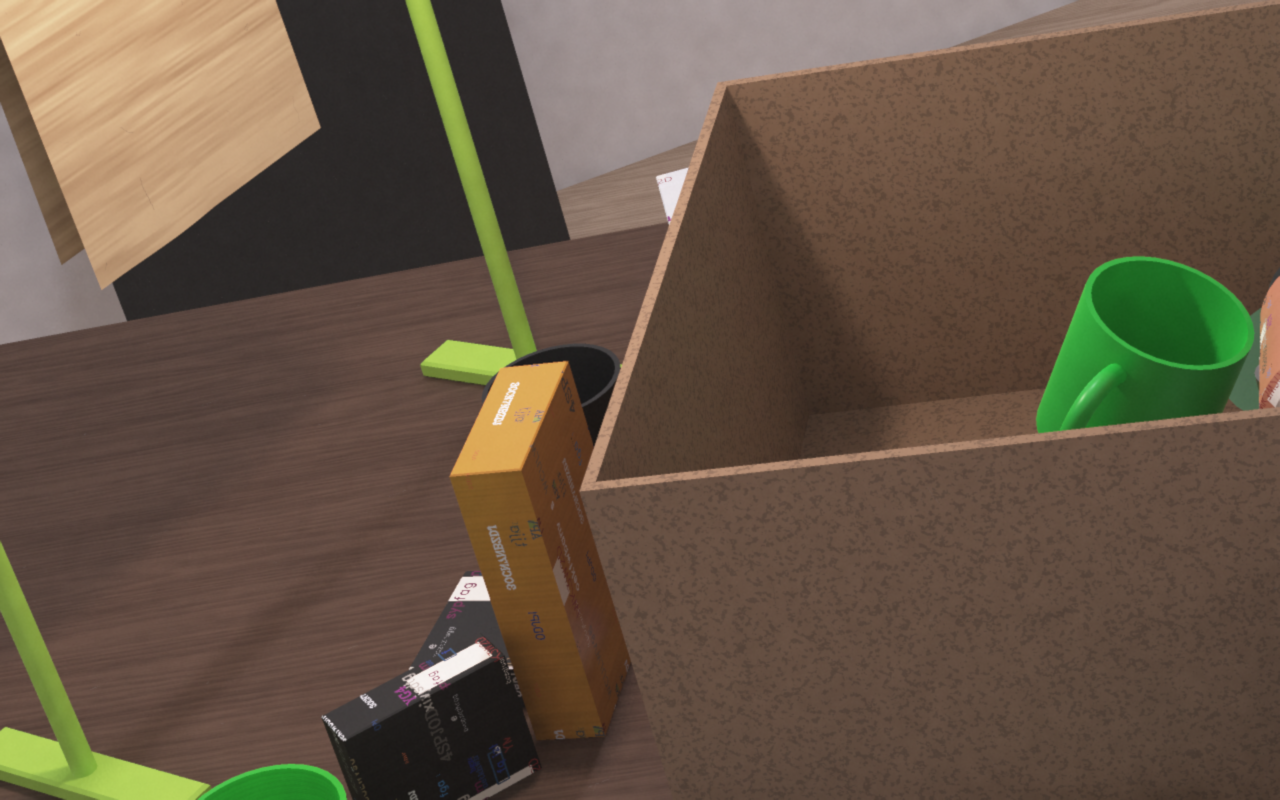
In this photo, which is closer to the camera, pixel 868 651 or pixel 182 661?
pixel 868 651

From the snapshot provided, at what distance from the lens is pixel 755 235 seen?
5.150ft

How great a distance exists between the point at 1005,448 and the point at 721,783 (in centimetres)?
23.1

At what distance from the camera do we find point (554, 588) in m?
1.390

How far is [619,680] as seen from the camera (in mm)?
1466

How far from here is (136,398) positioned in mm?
1885

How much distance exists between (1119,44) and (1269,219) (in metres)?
0.133

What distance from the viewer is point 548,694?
142.9cm

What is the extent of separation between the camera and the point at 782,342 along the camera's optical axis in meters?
1.604

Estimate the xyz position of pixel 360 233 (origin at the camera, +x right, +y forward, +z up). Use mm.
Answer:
(-311, 3128, 185)

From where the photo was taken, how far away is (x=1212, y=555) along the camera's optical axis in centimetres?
118.1

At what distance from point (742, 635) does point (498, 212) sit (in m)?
2.125

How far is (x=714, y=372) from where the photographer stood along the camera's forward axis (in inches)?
56.93

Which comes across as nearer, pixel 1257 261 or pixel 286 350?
pixel 1257 261

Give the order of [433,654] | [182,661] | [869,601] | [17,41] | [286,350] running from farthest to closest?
[286,350] → [182,661] → [433,654] → [17,41] → [869,601]

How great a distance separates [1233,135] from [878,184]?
194 mm

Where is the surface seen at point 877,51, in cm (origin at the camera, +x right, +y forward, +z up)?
(35.2, 417.1, 51.7)
